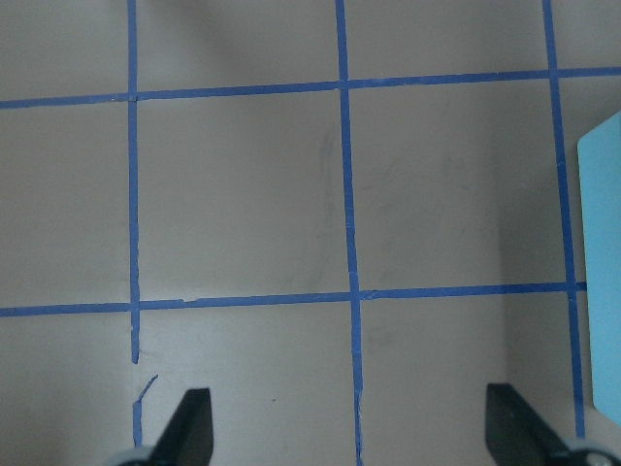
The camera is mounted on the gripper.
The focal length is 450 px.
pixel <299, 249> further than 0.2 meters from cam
Yes
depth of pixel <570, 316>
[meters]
0.493
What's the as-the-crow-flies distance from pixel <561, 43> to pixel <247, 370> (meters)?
0.513
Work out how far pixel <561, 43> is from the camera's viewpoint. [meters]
0.509
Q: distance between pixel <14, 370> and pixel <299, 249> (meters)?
0.352
